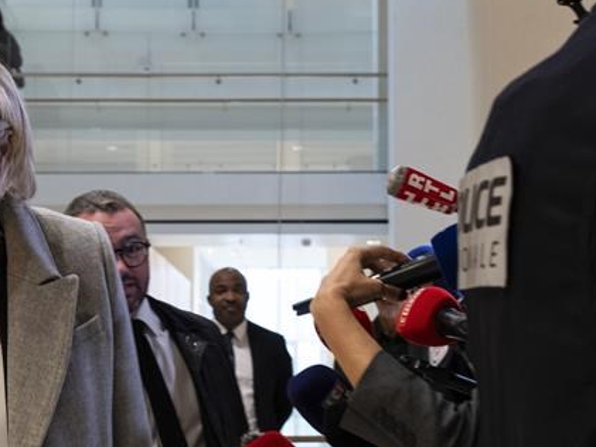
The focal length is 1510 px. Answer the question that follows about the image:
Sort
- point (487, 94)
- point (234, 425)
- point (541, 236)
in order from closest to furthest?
1. point (541, 236)
2. point (234, 425)
3. point (487, 94)

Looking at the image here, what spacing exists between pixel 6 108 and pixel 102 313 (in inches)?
13.9

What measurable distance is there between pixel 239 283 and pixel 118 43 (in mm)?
6532

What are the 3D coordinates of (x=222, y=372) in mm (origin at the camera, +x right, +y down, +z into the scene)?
(-181, 360, 3651)

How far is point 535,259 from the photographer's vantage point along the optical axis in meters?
1.19

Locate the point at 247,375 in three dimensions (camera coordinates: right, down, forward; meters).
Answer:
(-0.25, 0.75, 7.50)

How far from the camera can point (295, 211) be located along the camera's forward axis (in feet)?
42.5

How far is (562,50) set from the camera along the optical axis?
129 cm

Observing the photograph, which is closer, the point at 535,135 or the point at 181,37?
the point at 535,135

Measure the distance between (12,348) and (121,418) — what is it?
0.87 feet

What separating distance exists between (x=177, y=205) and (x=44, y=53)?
1.94 m

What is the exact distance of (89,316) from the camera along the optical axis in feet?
7.75

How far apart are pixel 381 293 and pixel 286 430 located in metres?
7.53

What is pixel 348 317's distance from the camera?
6.62 feet

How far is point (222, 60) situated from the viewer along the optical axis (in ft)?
44.5

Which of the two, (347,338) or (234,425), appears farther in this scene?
(234,425)

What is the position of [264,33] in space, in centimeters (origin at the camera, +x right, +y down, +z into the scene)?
(-31, -172, 1366)

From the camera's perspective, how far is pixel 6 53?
41.3 feet

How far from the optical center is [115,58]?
13755 mm

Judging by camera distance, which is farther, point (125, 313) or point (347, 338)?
point (125, 313)

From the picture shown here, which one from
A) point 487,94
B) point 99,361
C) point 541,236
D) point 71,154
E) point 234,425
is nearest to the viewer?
point 541,236

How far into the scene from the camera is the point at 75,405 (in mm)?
2264

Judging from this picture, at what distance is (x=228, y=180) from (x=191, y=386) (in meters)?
9.68
